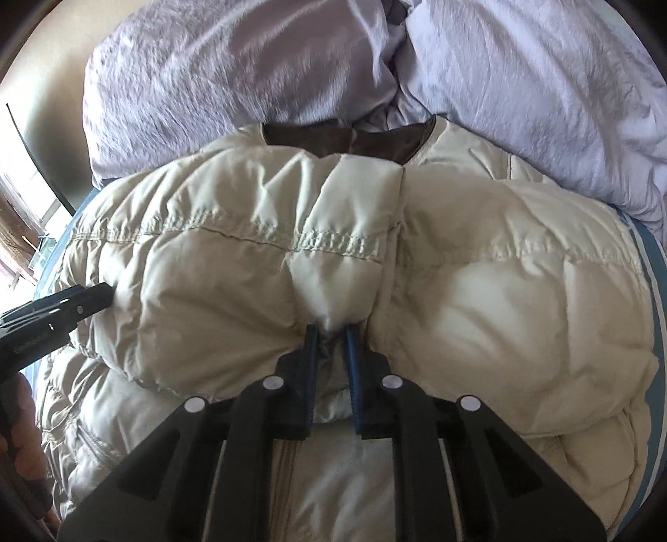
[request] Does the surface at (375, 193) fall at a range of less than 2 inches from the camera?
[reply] Nope
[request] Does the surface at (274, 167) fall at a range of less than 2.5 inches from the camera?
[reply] Nope
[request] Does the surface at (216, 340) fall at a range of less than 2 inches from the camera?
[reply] Nope
